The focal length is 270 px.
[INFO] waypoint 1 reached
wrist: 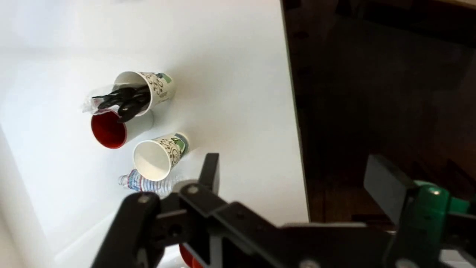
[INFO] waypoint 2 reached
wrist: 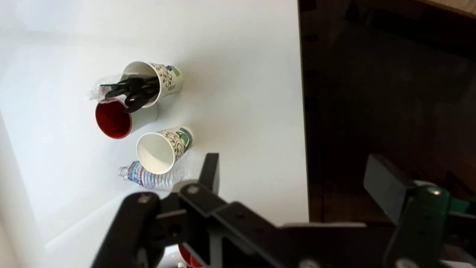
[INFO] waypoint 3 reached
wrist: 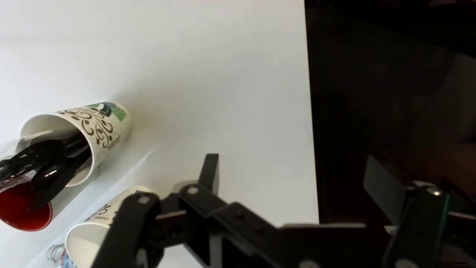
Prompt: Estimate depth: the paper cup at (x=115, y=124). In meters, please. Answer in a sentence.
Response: Looking through the camera, the paper cup at (x=115, y=124) is about 0.34m away.

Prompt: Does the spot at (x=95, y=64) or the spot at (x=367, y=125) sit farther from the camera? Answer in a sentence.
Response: Checking the spot at (x=95, y=64) against the spot at (x=367, y=125), the farther from the camera turns out to be the spot at (x=367, y=125).

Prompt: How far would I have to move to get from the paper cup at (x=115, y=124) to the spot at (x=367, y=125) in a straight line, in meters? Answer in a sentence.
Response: From the paper cup at (x=115, y=124) to the spot at (x=367, y=125) it is 1.11m.

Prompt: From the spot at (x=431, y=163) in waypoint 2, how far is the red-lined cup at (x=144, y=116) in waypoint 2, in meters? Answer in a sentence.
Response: The spot at (x=431, y=163) in waypoint 2 and the red-lined cup at (x=144, y=116) in waypoint 2 are 1.22m apart.

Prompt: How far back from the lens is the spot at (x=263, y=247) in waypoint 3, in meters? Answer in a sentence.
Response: From where the picture was taken, the spot at (x=263, y=247) in waypoint 3 is about 0.08m away.

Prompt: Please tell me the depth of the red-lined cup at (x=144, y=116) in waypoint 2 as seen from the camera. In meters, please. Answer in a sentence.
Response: The red-lined cup at (x=144, y=116) in waypoint 2 lies at roughly 0.59m from the camera.

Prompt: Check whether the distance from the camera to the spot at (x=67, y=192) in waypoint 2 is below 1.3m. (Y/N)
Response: Y.

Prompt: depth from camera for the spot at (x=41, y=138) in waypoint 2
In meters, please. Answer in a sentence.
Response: The camera sees the spot at (x=41, y=138) in waypoint 2 at a depth of 0.79m.

